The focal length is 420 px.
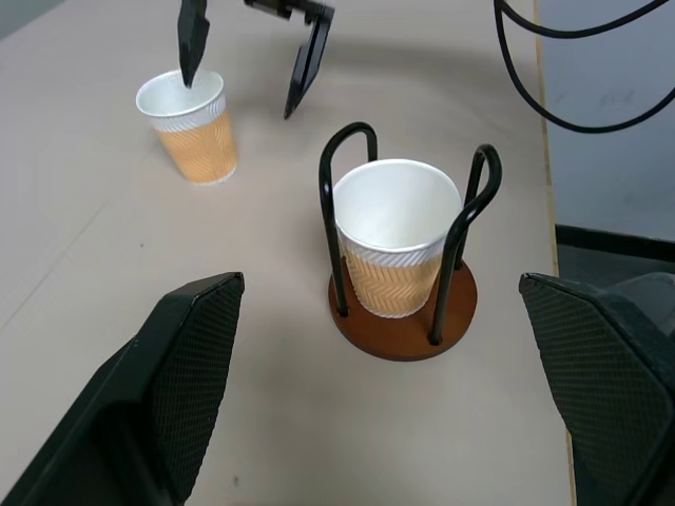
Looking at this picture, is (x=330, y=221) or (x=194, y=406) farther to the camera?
(x=330, y=221)

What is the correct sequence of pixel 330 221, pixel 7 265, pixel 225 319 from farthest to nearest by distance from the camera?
pixel 7 265, pixel 330 221, pixel 225 319

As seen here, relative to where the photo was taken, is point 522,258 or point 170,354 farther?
point 522,258

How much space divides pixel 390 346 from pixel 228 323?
7.73 inches

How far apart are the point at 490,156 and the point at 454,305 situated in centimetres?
12.0

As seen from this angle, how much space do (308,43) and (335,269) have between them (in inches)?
7.18

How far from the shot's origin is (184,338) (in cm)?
6.8

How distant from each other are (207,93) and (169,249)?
142mm

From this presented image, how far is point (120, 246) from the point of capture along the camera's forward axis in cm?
35.9

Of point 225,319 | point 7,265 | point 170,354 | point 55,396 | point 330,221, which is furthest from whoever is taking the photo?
point 7,265

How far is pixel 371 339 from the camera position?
10.95 inches

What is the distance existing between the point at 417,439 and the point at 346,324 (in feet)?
0.279

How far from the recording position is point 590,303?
76mm

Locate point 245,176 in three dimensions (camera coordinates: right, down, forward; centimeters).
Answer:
(-8.8, -7.5, 39.8)

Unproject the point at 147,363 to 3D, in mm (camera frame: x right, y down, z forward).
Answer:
(-29, 16, 63)

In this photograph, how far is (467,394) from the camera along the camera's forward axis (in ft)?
0.843

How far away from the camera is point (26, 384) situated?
0.289 meters

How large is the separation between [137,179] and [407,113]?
0.280 m

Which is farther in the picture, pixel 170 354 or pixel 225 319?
pixel 225 319

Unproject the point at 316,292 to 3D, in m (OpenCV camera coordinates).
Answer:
(-0.015, 0.028, 0.311)

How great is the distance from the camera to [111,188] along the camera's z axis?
0.407 meters

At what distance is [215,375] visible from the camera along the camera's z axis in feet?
0.272

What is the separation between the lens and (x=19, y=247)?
37.0cm
